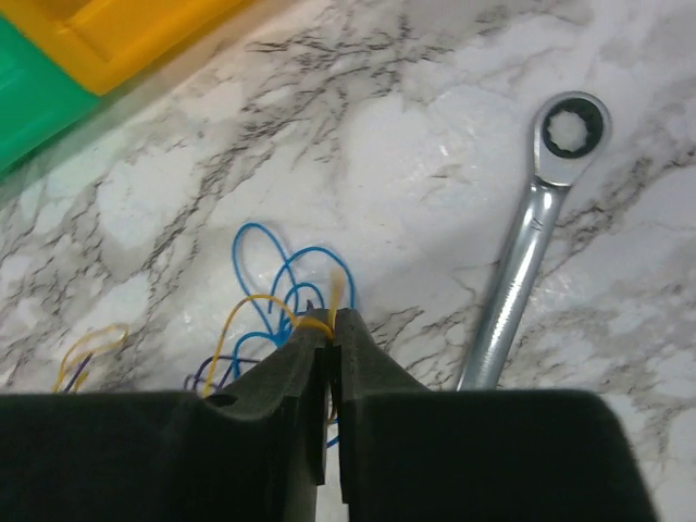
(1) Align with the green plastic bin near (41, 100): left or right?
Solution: Left.
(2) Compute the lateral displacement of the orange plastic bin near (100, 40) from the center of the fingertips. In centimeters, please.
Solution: 9.7 cm left.
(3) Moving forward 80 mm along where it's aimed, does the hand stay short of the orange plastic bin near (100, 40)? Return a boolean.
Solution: True
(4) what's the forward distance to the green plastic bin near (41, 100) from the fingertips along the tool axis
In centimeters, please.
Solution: Roughly 9.5 cm.
